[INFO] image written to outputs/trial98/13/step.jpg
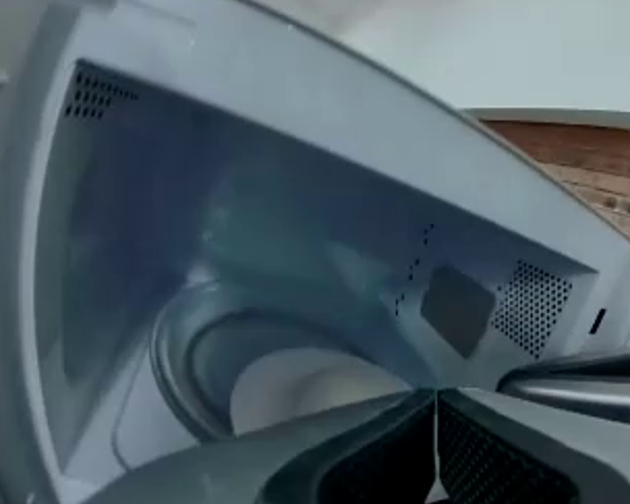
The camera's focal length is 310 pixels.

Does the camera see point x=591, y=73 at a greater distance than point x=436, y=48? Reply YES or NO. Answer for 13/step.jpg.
NO

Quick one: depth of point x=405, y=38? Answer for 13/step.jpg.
74.4 inches

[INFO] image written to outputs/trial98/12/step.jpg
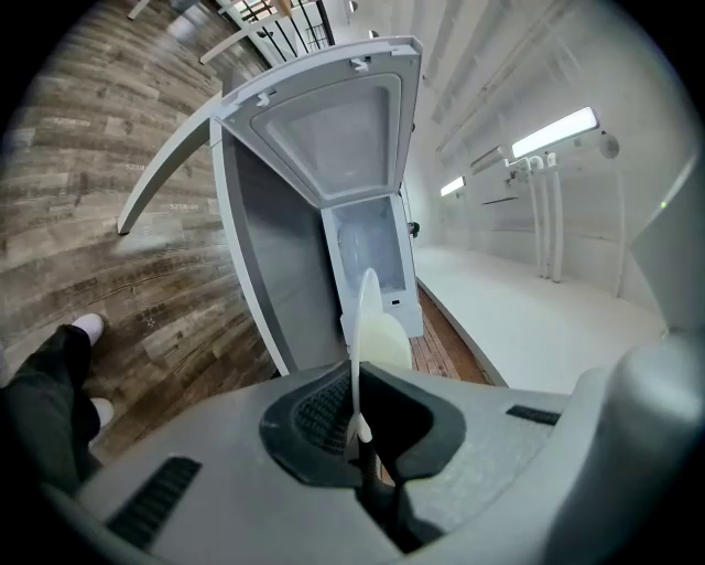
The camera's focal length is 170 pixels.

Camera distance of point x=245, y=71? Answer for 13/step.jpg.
3.6 inches

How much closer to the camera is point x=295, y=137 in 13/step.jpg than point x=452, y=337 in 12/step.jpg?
42.1 inches

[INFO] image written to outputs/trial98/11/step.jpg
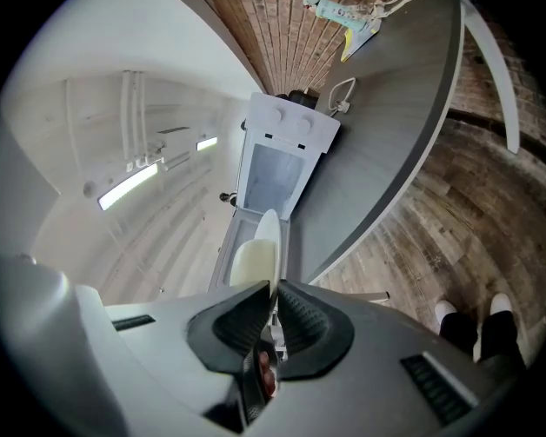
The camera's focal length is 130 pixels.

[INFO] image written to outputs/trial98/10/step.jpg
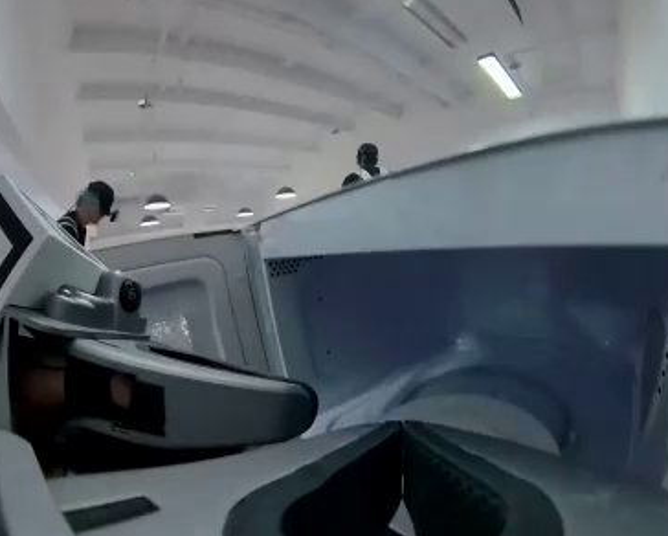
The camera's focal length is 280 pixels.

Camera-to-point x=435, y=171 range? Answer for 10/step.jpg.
3.8 inches

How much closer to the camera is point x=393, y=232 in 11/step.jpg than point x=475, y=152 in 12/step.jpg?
69.7 inches

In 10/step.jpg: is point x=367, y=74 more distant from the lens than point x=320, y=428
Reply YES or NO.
YES

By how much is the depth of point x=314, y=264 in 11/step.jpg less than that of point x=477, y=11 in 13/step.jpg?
35.2 inches

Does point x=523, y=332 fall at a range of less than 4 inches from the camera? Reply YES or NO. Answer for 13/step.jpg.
NO

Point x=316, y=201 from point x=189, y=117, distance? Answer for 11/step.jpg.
153.9 inches

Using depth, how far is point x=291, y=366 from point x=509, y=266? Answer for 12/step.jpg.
113.8 inches

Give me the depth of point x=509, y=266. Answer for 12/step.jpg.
74.5 inches

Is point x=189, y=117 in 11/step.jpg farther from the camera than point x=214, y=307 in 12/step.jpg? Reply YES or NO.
YES

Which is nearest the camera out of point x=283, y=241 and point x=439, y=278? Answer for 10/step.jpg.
point x=283, y=241

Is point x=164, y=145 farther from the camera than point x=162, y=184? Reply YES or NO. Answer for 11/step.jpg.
NO

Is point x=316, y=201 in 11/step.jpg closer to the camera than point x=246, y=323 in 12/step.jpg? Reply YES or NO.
YES

